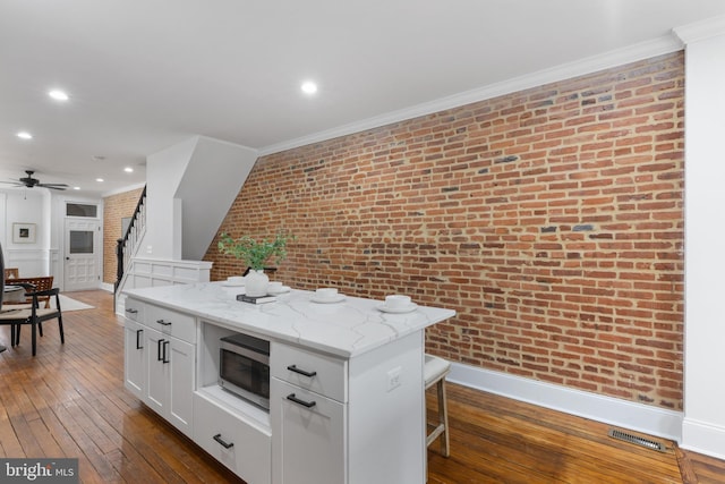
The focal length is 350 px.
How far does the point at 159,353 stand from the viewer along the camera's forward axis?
2332 millimetres

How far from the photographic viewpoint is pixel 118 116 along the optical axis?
12.2 feet

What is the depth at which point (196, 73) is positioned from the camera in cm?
279

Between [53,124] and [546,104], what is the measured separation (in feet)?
16.6

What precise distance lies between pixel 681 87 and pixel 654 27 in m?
0.43

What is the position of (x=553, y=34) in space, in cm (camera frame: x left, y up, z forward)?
(-125, 135, 229)

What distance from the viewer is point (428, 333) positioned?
339 centimetres

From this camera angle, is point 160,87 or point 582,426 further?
point 160,87

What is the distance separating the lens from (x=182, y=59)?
258 centimetres

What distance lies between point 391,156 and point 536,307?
2004mm

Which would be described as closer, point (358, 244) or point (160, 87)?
point (160, 87)

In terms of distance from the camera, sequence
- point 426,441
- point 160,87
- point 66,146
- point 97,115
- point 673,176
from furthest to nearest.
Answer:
point 66,146, point 97,115, point 160,87, point 673,176, point 426,441

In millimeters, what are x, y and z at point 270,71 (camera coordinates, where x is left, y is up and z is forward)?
(733, 1350, 2785)

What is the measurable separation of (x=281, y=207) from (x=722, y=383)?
447 cm

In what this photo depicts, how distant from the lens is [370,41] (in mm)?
2369

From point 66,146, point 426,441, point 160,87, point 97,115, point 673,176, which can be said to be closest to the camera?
point 426,441

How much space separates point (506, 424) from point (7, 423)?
3.48m

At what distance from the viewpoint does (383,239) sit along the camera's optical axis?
3.76 metres

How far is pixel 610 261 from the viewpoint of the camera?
99.0 inches

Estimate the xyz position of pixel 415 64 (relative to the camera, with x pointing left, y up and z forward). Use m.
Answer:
(-0.40, 1.36, 2.67)

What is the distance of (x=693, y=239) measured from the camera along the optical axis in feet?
7.13

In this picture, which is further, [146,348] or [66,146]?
[66,146]

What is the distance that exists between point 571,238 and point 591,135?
771mm
